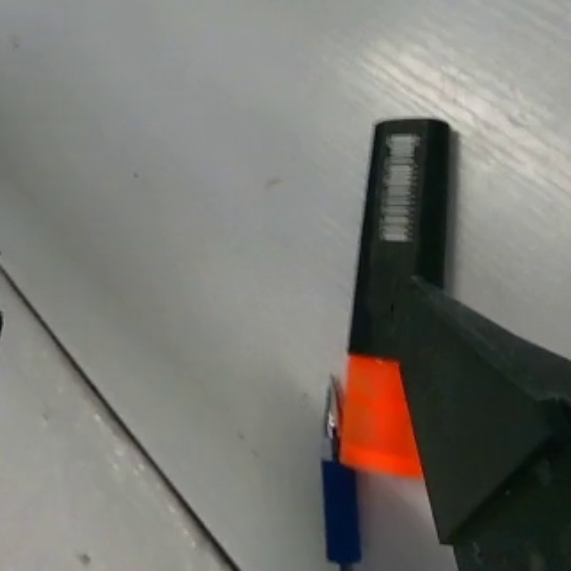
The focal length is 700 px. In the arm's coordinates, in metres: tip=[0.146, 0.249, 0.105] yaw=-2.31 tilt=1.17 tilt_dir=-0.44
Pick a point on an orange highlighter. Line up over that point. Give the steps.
Orange highlighter: pixel (408, 182)
Going straight down, the gripper lands at: (347, 310)
Offset right in the image ≈ 0.021 m
Offset up in the image ≈ 0.037 m
Image right, in the arm's axes = (cos(yaw), sin(yaw)) = (cos(-2.31), sin(-2.31)) = (-0.674, -0.739)
Image up, in the arm's axes = (-sin(yaw), cos(yaw)) = (0.739, -0.674)
Move = offset right × image right + offset up × image up = 0.021 × (-0.674, -0.739) + 0.037 × (0.739, -0.674) = (0.013, -0.040) m
Goal = tip + move = (0.146, 0.249) + (0.013, -0.040) = (0.159, 0.209) m
Length of the move = √(0.013² + (-0.040)²) = 0.042 m
Lined up before moving (within 0.02 m)? 0.042 ≥ 0.02, so no
